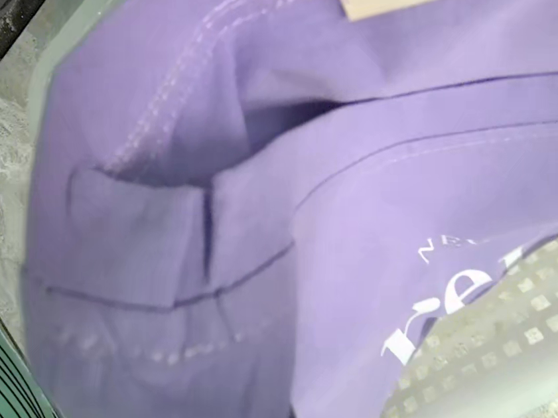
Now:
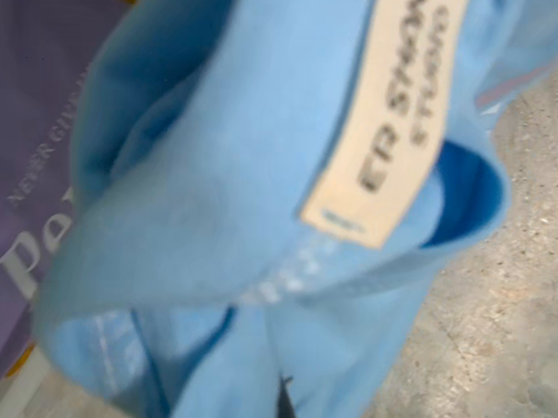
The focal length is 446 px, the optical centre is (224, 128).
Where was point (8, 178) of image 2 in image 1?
hidden
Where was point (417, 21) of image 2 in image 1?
moved
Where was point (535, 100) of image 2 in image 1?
out of view
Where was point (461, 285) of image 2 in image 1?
out of view
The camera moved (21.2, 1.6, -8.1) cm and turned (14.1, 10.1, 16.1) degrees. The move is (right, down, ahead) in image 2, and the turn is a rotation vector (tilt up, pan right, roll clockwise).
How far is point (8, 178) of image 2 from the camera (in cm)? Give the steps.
Match in image 1: hidden, so can't triangulate
Estimated depth ~ 31.5 cm
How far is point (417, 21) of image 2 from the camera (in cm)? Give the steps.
Match in image 1: it moved, so can't triangulate
Estimated depth ~ 5.9 cm
